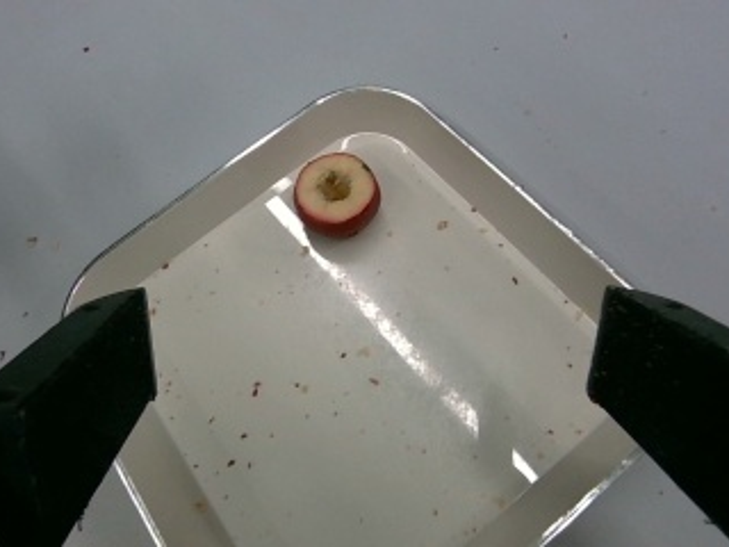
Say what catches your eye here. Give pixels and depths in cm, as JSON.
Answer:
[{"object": "tray", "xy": [219, 206], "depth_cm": 18.2}]

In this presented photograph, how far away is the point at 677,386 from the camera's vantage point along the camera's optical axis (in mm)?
79

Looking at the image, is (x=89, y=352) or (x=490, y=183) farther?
(x=490, y=183)

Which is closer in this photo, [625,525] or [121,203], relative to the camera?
[625,525]

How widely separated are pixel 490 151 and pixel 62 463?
0.563 feet

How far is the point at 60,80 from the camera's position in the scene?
0.222 meters

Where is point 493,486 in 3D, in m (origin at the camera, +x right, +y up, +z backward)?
(0.037, -0.062, -0.147)

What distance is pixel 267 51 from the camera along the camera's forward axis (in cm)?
21.8

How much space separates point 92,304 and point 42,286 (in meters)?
0.130

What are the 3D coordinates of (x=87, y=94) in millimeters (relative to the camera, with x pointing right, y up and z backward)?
(-127, 82, -217)

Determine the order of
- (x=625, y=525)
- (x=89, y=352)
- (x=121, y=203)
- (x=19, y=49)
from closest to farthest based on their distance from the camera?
(x=89, y=352), (x=625, y=525), (x=121, y=203), (x=19, y=49)

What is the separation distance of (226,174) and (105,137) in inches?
2.92

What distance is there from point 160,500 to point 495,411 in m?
0.104

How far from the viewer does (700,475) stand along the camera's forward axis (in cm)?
7.6

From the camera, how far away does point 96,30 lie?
0.232 metres

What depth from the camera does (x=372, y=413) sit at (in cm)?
15.6

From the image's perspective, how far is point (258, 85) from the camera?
212mm

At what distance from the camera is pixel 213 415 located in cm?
15.9
